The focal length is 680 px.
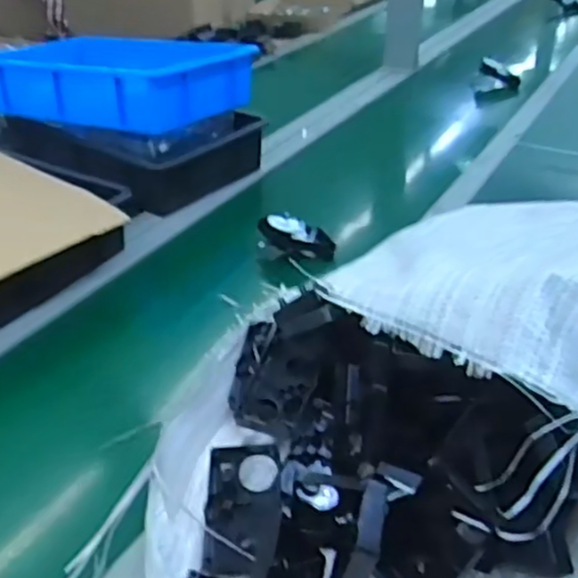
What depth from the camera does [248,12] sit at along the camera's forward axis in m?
2.05

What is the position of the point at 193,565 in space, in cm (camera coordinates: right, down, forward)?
(-7.2, 20.7, 50.9)

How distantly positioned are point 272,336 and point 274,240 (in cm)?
25.5

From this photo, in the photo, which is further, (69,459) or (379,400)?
(69,459)

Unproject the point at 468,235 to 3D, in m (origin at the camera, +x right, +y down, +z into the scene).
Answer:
(0.188, -0.056, 0.720)

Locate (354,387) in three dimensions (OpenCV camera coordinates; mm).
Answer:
(59, 89, 619)

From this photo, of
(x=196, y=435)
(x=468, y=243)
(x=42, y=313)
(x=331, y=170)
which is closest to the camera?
(x=196, y=435)

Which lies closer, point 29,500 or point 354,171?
point 29,500

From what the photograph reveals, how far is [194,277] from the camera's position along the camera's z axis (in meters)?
1.04

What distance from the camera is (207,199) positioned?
108.4 centimetres

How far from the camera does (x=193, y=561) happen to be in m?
0.51

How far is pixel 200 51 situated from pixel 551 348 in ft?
2.32

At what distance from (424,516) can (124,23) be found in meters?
1.88

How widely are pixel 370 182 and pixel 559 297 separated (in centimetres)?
121.9

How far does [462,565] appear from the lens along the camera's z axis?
1.602 ft

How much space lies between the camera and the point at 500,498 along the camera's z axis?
513 mm

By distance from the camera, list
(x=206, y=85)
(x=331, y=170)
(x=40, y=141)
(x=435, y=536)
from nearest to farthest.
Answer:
(x=435, y=536), (x=206, y=85), (x=40, y=141), (x=331, y=170)

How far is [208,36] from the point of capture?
178.1 centimetres

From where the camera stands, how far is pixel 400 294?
61.9 centimetres

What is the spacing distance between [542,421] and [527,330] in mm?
74

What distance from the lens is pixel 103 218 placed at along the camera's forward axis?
2.732 feet

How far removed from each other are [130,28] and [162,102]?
121.7 cm
